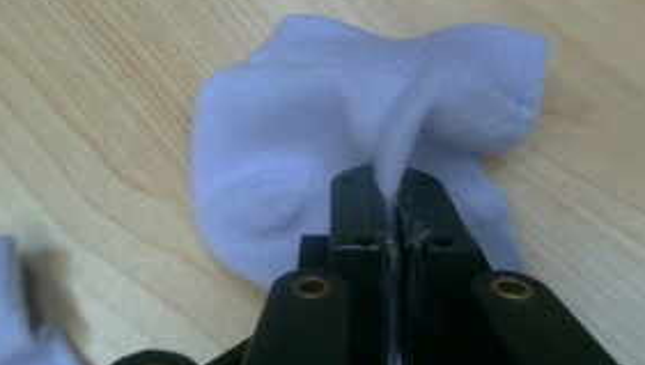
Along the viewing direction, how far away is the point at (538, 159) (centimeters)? 12.7 cm.
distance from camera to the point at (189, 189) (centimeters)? 12.5 cm.
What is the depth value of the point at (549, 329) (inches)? 2.4 in.
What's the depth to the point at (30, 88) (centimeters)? 13.8 cm.
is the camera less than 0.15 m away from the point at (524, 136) Yes.
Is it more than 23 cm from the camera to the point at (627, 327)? No.
